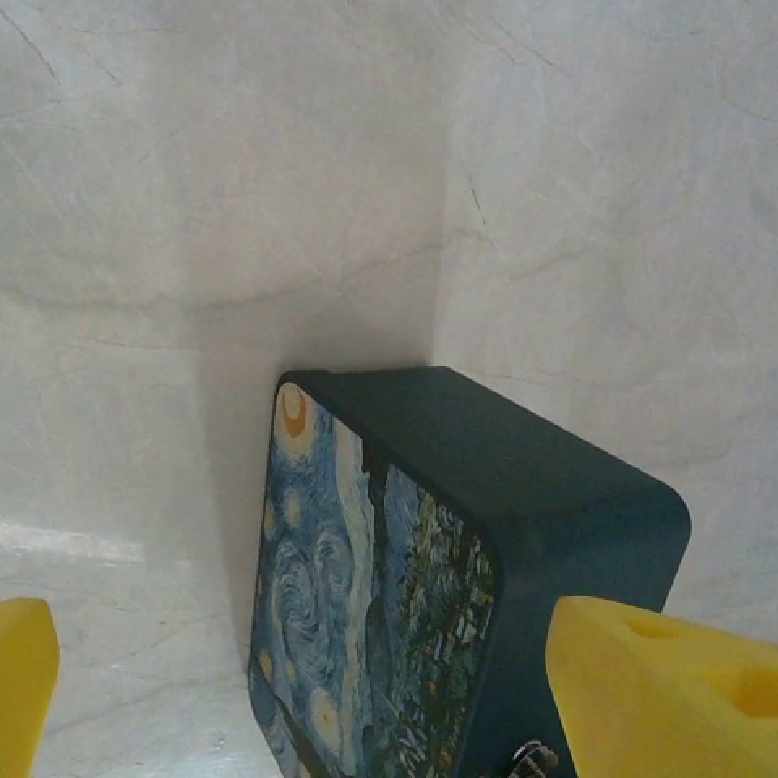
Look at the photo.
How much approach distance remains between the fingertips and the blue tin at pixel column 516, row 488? About 0.073 m.
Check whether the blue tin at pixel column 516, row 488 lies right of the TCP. Yes.
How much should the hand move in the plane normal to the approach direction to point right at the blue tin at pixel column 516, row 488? Right: 0.058 m, then down: 0.025 m.
